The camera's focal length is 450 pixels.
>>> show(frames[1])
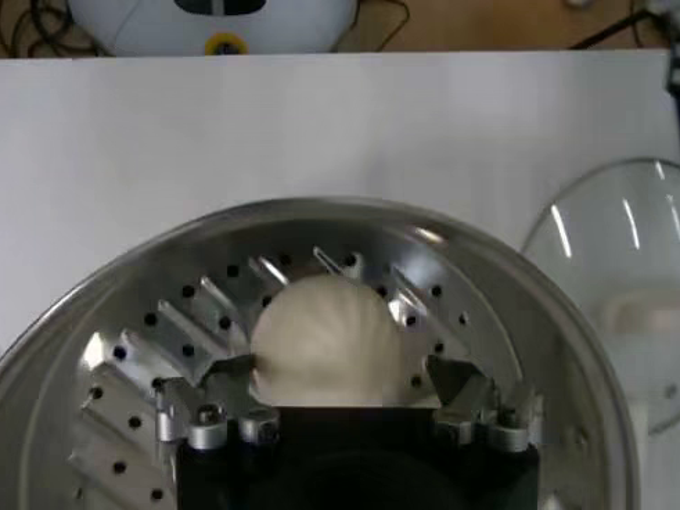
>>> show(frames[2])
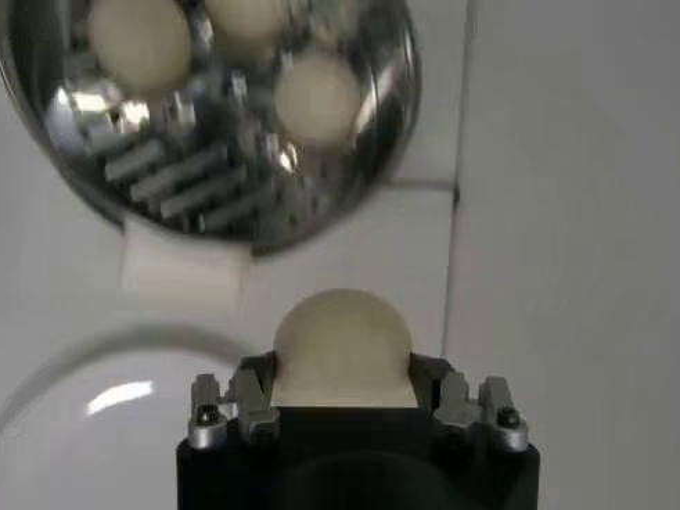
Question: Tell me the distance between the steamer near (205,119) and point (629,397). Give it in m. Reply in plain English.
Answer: The steamer near (205,119) and point (629,397) are 0.562 m apart.

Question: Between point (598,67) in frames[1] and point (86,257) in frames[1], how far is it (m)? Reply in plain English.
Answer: As the crow flies, point (86,257) in frames[1] to point (598,67) in frames[1] is 0.506 m.

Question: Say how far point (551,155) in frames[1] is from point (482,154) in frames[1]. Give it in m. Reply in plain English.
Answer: The straight-line distance between point (551,155) in frames[1] and point (482,154) in frames[1] is 0.075 m.

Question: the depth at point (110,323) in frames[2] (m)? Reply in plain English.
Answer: From the look of it, point (110,323) in frames[2] is 0.459 m from the camera.

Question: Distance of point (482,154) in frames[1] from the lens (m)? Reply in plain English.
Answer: The estimated depth of point (482,154) in frames[1] from the camera is 0.433 m.

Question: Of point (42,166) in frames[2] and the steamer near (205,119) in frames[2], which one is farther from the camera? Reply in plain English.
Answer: Given the steamer near (205,119) in frames[2] and point (42,166) in frames[2], the farther one from the lens is point (42,166) in frames[2].

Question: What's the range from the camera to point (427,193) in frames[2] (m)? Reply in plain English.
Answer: The depth of point (427,193) in frames[2] is 0.619 m.

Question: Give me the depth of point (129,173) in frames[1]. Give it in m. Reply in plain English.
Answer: Looking through the camera, point (129,173) in frames[1] is about 0.358 m away.

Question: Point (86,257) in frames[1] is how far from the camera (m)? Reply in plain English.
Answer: Measured from the camera, point (86,257) in frames[1] is 0.355 m away.

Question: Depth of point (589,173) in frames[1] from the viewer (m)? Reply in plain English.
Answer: Point (589,173) in frames[1] lies at roughly 0.463 m from the camera.

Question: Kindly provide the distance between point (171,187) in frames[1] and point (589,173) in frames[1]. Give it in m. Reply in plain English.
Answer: Point (171,187) in frames[1] and point (589,173) in frames[1] sit about 0.401 m from each other.

